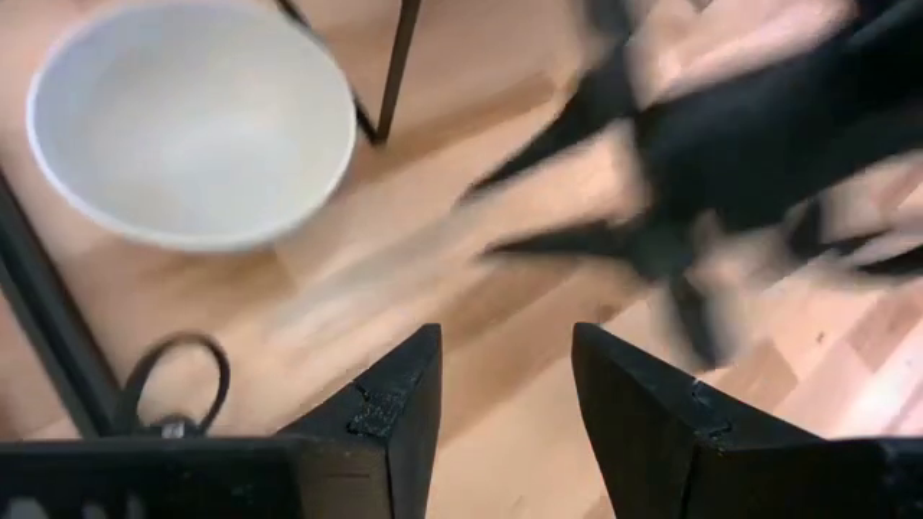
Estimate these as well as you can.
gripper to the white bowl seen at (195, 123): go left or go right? Left, judging by the image.
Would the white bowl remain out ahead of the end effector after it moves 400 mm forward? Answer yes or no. no
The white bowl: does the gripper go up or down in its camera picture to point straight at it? Up.
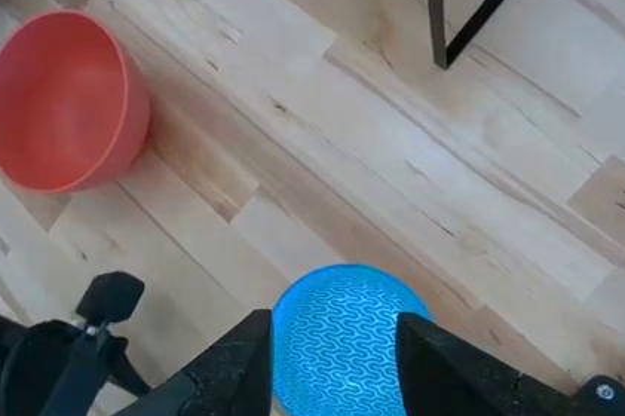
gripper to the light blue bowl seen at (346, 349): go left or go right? Right, judging by the image.
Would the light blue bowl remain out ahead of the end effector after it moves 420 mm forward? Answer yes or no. no
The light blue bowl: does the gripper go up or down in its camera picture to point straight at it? Down.
